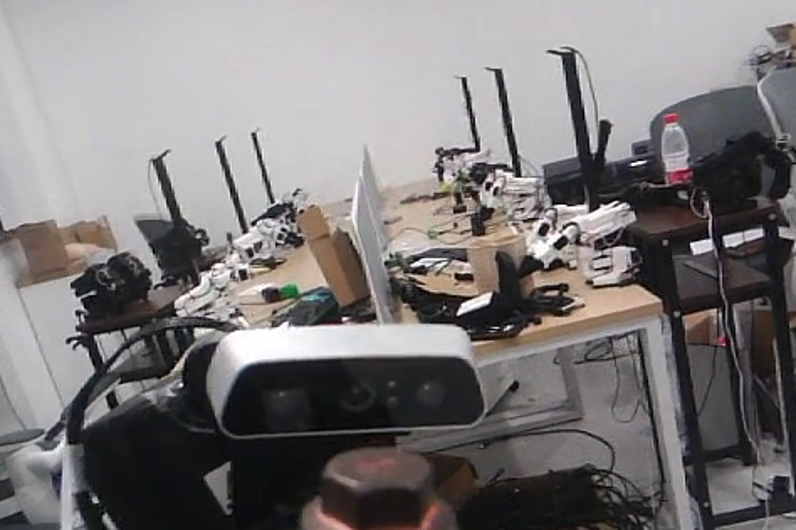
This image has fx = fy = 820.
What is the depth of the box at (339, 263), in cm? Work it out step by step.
True span: about 20.1 cm
Edges: (326, 235), (356, 300)
Span in pixels = sqrt((356 - 326)^2 + (300 - 235)^2) = 72 px
Distance = focal length * true span / span in pixels = 820 * 20.1 / 72 = 228.9 cm
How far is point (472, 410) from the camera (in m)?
0.228
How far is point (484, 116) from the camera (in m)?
4.450
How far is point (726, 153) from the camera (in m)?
1.924
